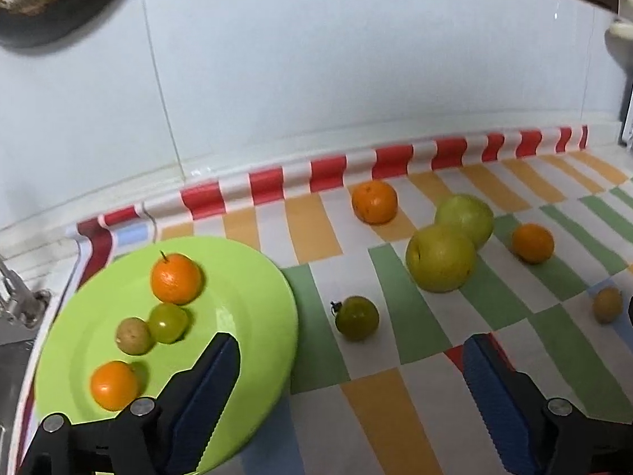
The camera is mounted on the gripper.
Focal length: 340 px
Query: Please estimate how far the striped cloth at pixel (394, 427) lies from the dark green tomato at pixel (356, 317).
Result: around 7 cm
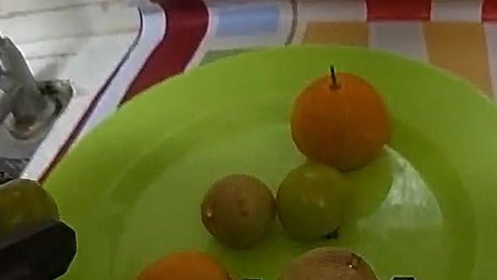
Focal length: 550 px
Query: Please estimate how far the small green fruit at pixel (312, 203) lies from the small brown fruit at pixel (237, 212).
Result: around 3 cm
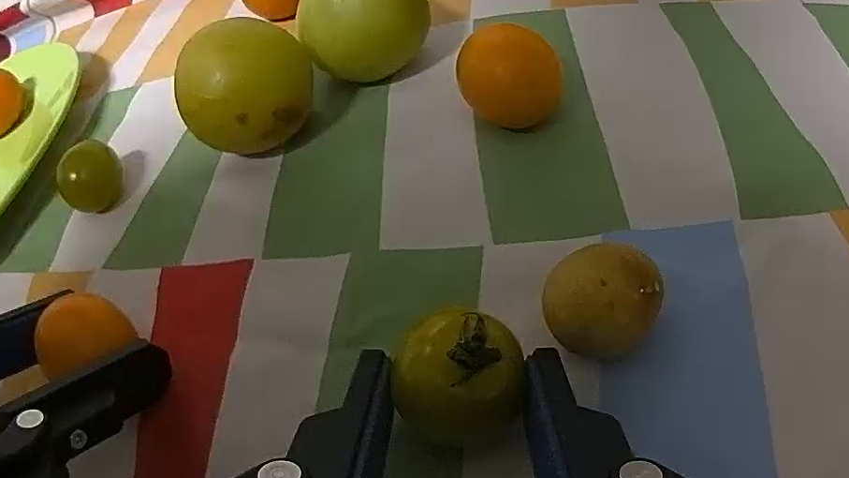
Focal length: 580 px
Query: Please estimate how far the small yellow-brown fruit at pixel (602, 299) lies from the yellow-green tomato at pixel (460, 374).
Result: around 3 cm
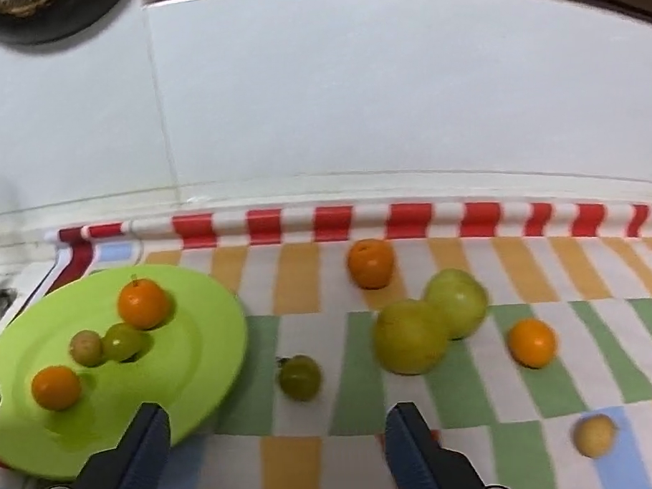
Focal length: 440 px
Query: Please estimate how far the lime-green plate at pixel (200, 372) lies from the small yellow fruit at pixel (595, 434).
Result: around 25 cm
